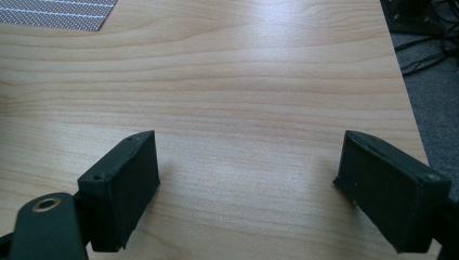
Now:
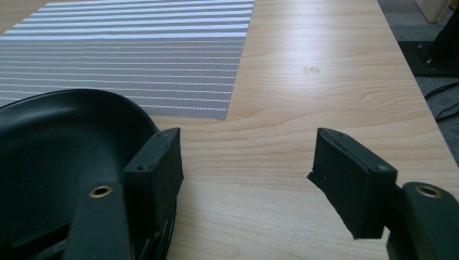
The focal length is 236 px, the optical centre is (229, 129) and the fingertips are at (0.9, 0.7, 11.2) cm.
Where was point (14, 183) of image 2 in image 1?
out of view
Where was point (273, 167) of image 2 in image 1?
[152, 100]
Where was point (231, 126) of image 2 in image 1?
[105, 40]
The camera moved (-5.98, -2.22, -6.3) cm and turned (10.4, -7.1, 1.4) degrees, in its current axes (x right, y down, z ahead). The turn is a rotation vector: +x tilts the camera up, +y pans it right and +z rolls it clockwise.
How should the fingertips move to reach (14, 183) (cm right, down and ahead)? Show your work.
Match in image 1: out of view, so can't triangulate
Depth by eye ~ 19.2 cm
Right of the camera = (x - centre x) * depth / focal length = (14 - 229) * 19.2 / 236 = -17.5 cm
Down from the camera = (y - centre y) * depth / focal length = (183 - 129) * 19.2 / 236 = 4.4 cm
Offset = (right, down, depth) - fingertips = (-17.5, 4.4, 19.2) - (0.9, 0.7, 11.2) = (-18.4, 3.7, 8.0) cm
Between the fingers? no
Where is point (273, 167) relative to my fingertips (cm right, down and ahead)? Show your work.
Match in image 1: (152, 100)
Lens distortion: small
Corrected for the turn = (152, 100) rotated by (-10.4, 7.1, -1.4) degrees = (183, 145)
Parallax in x = 183 - 273 = -90 px
Pixels from centre = 183 - 229 = -46 px
Depth = (focal length * move right - pixels from centre * move ahead) / parallax = (236 * (-5.98) - (-46) * (-6.3)) / (-90) = (-1411.28 - 289.8) / (-90) = -1701.08 / (-90) = 18.9 cm
Right of the camera = (x - centre x) * depth / focal length = (273 - 229) * 18.9 / 236 = 3.5 cm
Down from the camera = (y - centre y) * depth / focal length = (167 - 129) * 18.9 / 236 = 3.0 cm
Offset = (right, down, depth) - fingertips = (3.5, 3.0, 18.9) - (0.9, 0.7, 11.2) = (2.6, 2.3, 7.7) cm
Between the fingers? no
